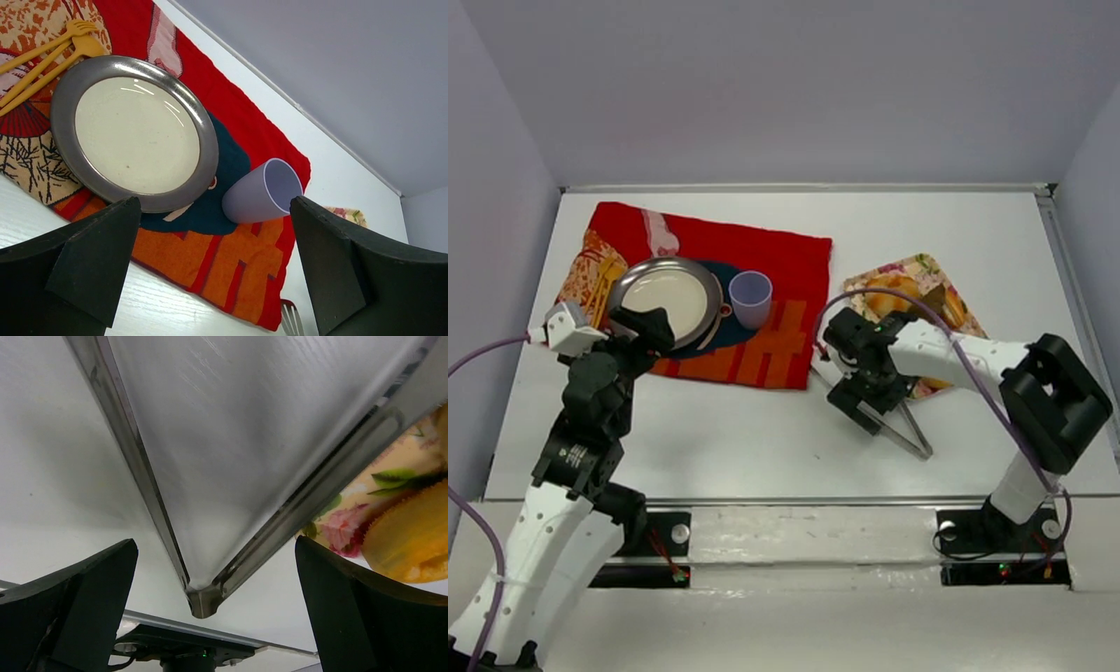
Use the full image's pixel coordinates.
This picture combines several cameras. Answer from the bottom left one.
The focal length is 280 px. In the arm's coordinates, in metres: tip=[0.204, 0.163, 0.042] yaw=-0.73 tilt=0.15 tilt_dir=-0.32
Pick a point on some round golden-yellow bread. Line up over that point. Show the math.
Round golden-yellow bread: at (413, 538)
Going straight down, the gripper lands at: (212, 521)
Error right in the image: about 0.098 m
Error up in the image: about 0.009 m, ignoring height (the point only appears below the landing spot because of the viewpoint)
Image right, in the arm's axes = (cos(yaw), sin(yaw)) = (cos(-0.73), sin(-0.73)) = (0.745, -0.667)
Image up, in the arm's axes = (-sin(yaw), cos(yaw)) = (0.667, 0.745)
Move = error right * image right + error up * image up = 0.098 * (0.745, -0.667) + 0.009 * (0.667, 0.745) = (0.079, -0.059) m
Goal = tip + move = (0.204, 0.163) + (0.079, -0.059) = (0.283, 0.104) m
Length of the move = sqrt(0.079^2 + (-0.059)^2) = 0.099 m
Lined up to begin with (within 0.02 m)? 0.099 >= 0.02, so no
